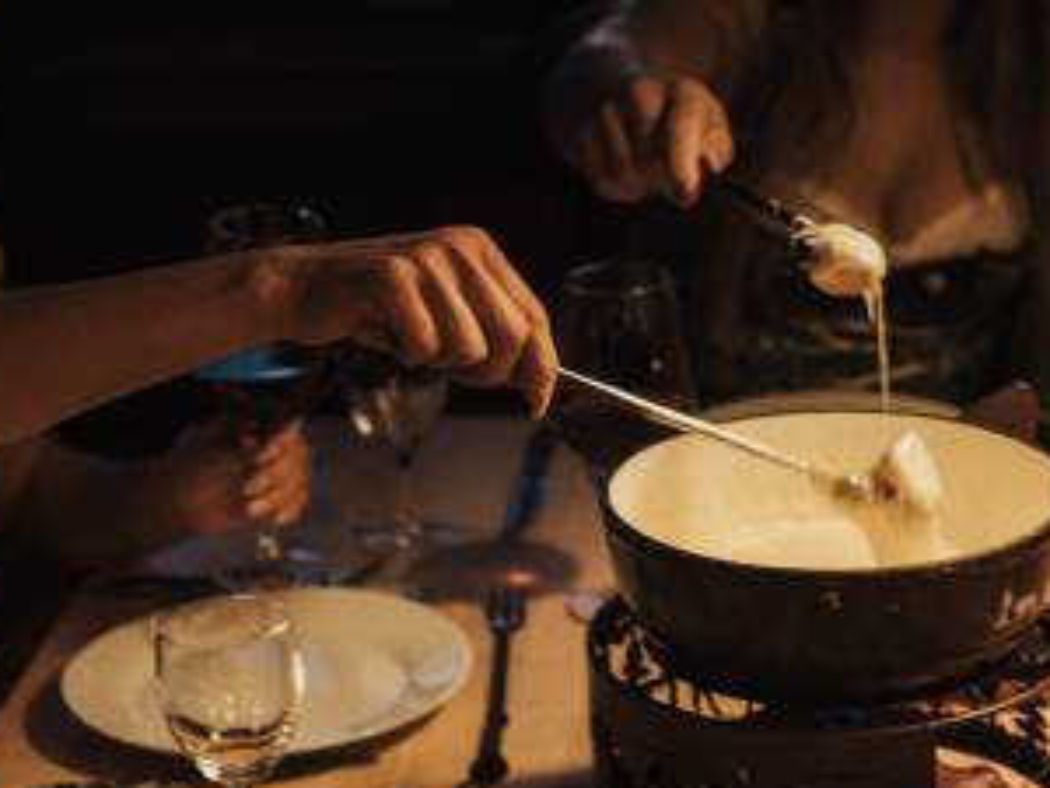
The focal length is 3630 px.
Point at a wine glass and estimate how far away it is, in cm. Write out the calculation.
Location: (267, 372)
Edges: (260, 204), (274, 583)
Size in pixels = sqrt((274 - 260)**2 + (583 - 204)**2) = 379 px
Physical size ~ 22.4 cm
Distance from the camera = focal length * physical size / size in pixels = 3630 * 22.4 / 379 = 214.5 cm
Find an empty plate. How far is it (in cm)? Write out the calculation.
Location: (337, 663)
Edges: (64, 691), (470, 653)
Size in pixels = sqrt((470 - 64)**2 + (691 - 653)**2) = 408 px
Physical size ~ 23.2 cm
Distance from the camera = focal length * physical size / size in pixels = 3630 * 23.2 / 408 = 206.4 cm
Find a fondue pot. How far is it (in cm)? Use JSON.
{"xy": [834, 558], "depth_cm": 182.0}
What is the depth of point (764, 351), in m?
2.60
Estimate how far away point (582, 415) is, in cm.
204.5
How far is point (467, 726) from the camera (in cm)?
203.6
